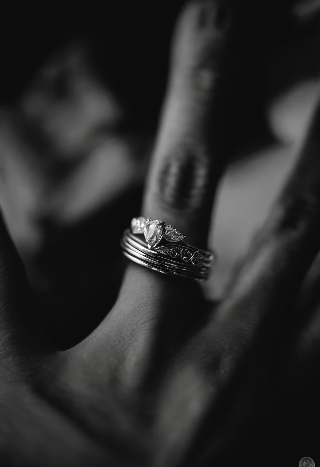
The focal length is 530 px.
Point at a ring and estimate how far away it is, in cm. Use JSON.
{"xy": [165, 250], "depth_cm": 11.0}
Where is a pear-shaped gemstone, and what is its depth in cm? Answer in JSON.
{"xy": [152, 232], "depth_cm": 11.1}
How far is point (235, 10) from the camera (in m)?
0.120
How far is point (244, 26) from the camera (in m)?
0.122
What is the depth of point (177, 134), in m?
0.120
